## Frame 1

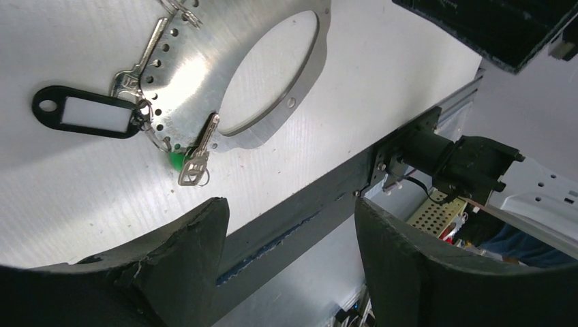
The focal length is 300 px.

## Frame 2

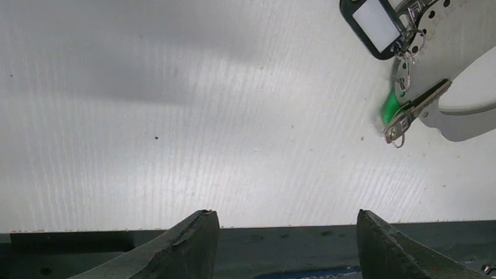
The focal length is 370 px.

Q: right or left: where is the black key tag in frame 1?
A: Left
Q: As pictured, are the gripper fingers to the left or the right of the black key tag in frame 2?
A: Left
